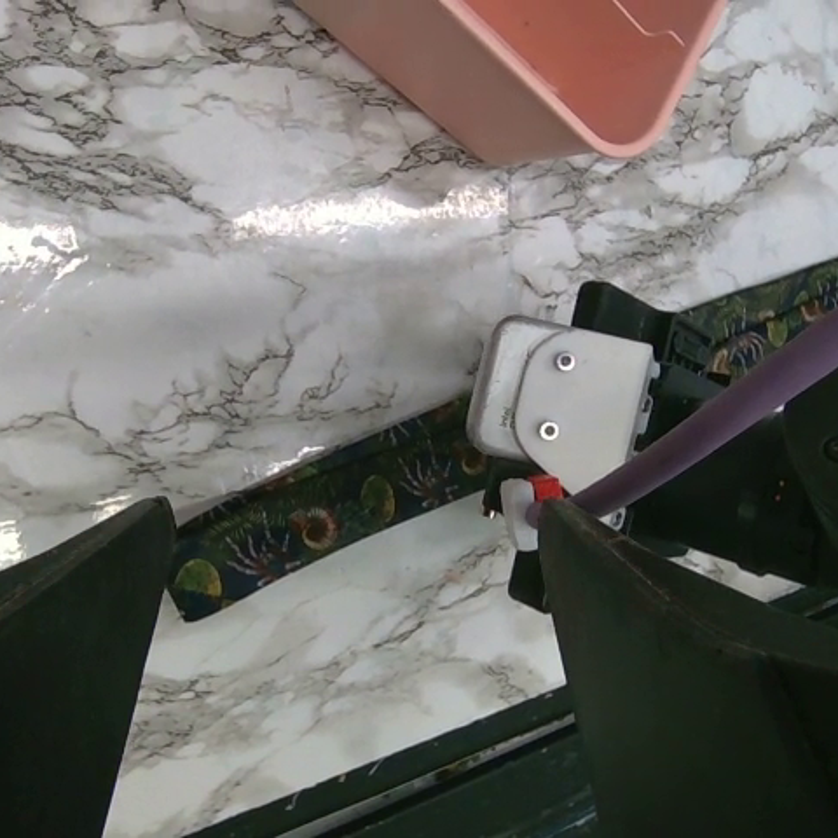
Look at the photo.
If the gripper were to line up with the pink tray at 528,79, would it shift left or right?
Easy: right.
What forward distance along the gripper's axis separates the fingertips from the fabric at 416,467 in cm?
About 11.9 centimeters.
sideways offset the fabric at 416,467 vs gripper
Use cm.
Maybe 2.4 centimeters right.
